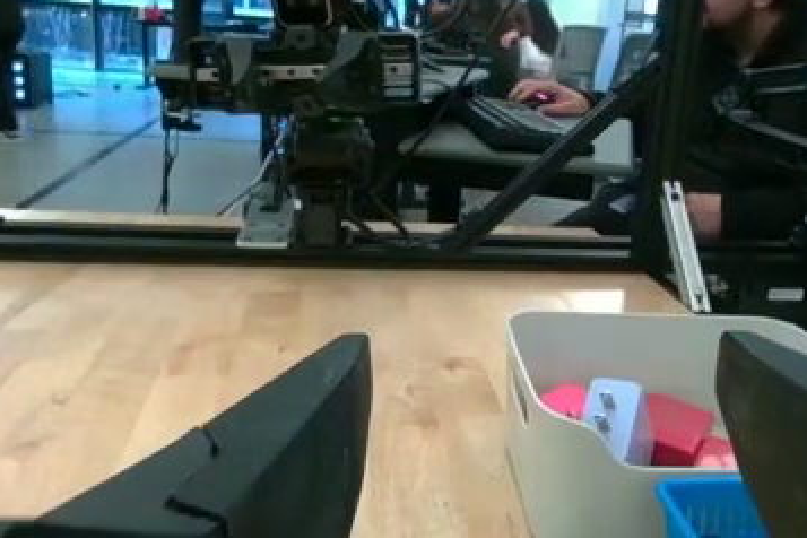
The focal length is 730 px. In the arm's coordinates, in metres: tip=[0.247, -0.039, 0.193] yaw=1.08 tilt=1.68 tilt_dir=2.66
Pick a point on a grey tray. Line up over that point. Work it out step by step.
Grey tray: pixel (586, 448)
Where the gripper would land: below the picture
Error right in the picture ≈ 0.052 m
Error up in the picture ≈ 0.209 m
Picture right, in the arm's axes = (cos(yaw), sin(yaw)) = (cos(1.08), sin(1.08)) = (0.471, 0.882)
Picture up, in the arm's axes = (-sin(yaw), cos(yaw)) = (-0.882, 0.471)
Move = error right × picture right + error up × picture up = 0.052 × (0.471, 0.882) + 0.209 × (-0.882, 0.471) = (-0.160, 0.144) m
Goal = tip + move = (0.247, -0.039) + (-0.160, 0.144) = (0.087, 0.105) m
Length of the move = √((-0.160)² + 0.144²) = 0.215 m
Lined up before moving (within 0.02 m)? 0.215 ≥ 0.02, so no
